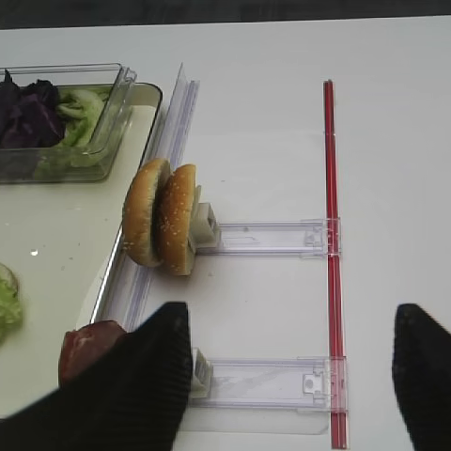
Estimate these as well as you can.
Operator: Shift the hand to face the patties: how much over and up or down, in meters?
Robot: 0.135 m left and 0.120 m down.
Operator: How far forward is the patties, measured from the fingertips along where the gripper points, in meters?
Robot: Something like 0.150 m.
